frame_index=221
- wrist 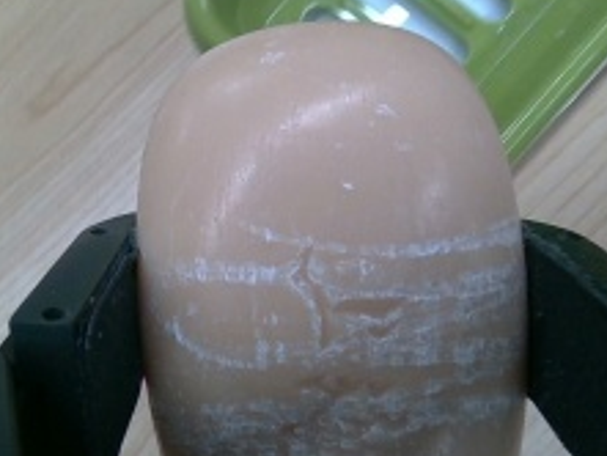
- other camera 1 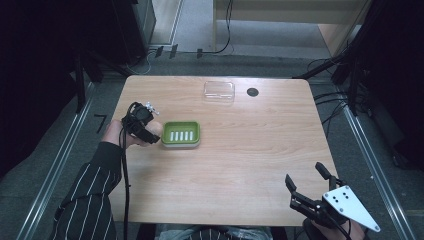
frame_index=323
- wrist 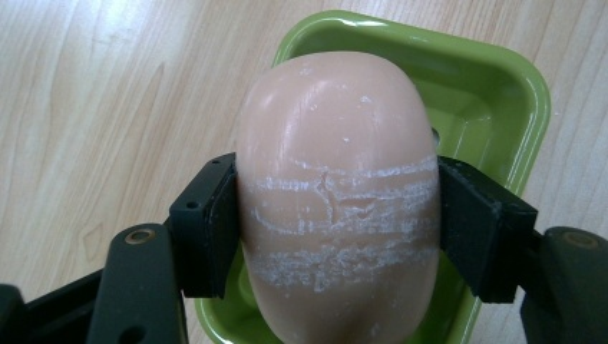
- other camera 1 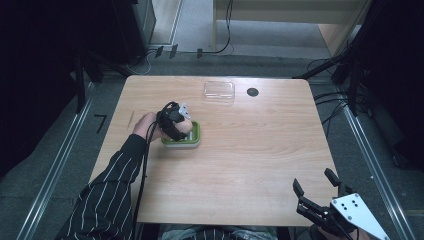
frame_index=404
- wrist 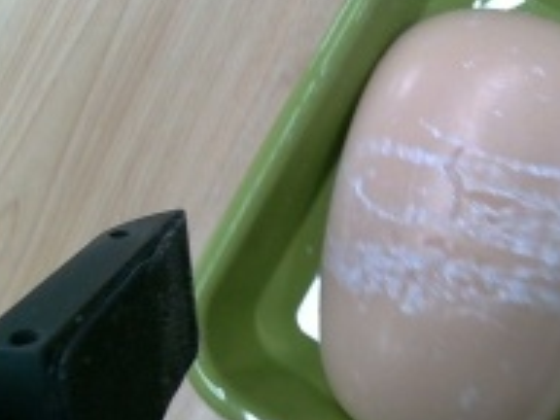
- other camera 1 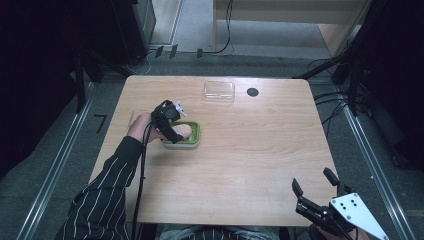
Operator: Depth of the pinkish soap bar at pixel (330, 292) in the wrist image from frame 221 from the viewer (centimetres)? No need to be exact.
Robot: Approximately 7 cm.
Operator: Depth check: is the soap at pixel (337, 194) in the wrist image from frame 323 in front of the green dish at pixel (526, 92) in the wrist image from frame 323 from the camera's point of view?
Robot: yes
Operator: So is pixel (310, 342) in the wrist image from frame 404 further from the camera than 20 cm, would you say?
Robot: no
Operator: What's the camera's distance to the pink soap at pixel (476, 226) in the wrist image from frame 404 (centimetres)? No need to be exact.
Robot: 11 cm.
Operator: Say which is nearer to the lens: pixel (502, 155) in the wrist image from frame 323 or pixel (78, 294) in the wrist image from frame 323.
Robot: Pixel (78, 294) in the wrist image from frame 323 is the nearer one.
